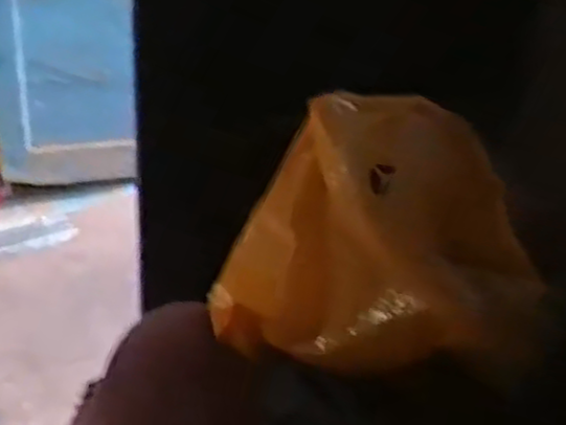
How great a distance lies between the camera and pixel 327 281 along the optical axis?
63.1 centimetres

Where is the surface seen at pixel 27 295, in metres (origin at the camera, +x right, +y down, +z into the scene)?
(-0.511, 0.167, 1.526)

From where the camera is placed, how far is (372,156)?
2.377ft

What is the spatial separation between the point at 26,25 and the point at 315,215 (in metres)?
1.236

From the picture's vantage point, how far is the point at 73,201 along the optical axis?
181.7cm

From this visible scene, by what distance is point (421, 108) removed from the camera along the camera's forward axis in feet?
2.262

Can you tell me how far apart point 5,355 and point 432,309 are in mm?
989

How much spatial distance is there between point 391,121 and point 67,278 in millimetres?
1033

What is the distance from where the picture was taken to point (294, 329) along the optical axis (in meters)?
0.653

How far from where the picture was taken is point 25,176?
1806 mm

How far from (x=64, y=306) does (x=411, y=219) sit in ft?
3.047

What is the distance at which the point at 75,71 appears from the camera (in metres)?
1.732

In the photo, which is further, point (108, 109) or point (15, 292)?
point (108, 109)

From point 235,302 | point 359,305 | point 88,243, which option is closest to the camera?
point 359,305

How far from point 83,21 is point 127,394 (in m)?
1.227

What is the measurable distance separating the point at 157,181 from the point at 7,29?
3.316ft

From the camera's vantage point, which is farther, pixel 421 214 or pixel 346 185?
pixel 421 214

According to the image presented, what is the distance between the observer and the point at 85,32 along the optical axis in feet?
5.558

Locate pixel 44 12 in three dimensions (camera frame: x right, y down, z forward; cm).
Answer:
(-51.6, -43.3, 164.9)

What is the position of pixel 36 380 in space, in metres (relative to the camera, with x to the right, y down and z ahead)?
(-0.434, 0.295, 1.340)

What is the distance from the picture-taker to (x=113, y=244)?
1.621 metres

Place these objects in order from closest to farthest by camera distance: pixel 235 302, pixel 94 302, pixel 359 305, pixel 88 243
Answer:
pixel 359 305, pixel 235 302, pixel 94 302, pixel 88 243
